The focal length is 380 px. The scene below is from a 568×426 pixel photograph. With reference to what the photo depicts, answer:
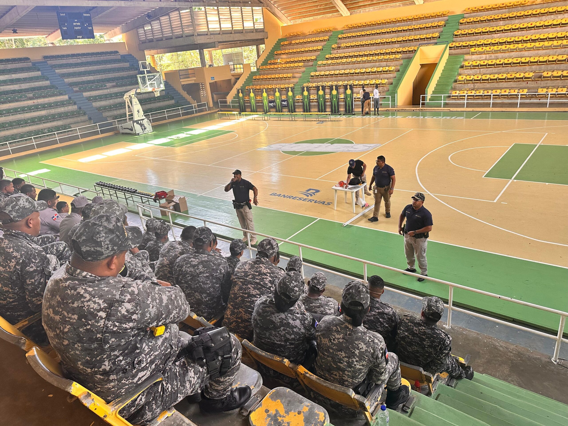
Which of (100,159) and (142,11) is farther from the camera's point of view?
(142,11)

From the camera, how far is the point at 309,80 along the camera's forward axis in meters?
31.4

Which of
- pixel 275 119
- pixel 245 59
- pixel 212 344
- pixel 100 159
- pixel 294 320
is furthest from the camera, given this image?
pixel 245 59

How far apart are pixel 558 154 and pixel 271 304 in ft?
47.2

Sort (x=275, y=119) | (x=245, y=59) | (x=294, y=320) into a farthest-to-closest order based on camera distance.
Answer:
(x=245, y=59) → (x=275, y=119) → (x=294, y=320)

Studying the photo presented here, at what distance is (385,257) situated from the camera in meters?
8.20

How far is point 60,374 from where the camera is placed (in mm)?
2605

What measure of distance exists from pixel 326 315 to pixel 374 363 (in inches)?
33.3

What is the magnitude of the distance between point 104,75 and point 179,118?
882 cm

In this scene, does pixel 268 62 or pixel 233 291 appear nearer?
pixel 233 291

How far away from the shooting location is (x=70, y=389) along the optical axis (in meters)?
2.28

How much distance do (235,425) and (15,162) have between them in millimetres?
23636

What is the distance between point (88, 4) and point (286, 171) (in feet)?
60.4

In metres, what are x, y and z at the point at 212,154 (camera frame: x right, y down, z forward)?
(-3.57, -2.94, 18.97)

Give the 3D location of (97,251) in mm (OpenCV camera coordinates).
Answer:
(-1147, 236, 2348)

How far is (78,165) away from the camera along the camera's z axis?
18969 millimetres

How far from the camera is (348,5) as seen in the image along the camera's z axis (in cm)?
3341

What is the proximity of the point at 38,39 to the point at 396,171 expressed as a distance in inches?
2502

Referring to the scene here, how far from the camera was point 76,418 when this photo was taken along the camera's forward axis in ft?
8.22

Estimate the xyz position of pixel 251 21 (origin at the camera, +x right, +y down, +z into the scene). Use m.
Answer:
(-3.05, -18.24, 36.25)

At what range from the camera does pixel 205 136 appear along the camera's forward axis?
23.9 metres

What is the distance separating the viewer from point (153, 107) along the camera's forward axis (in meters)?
32.4

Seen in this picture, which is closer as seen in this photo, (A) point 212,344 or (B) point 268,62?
(A) point 212,344
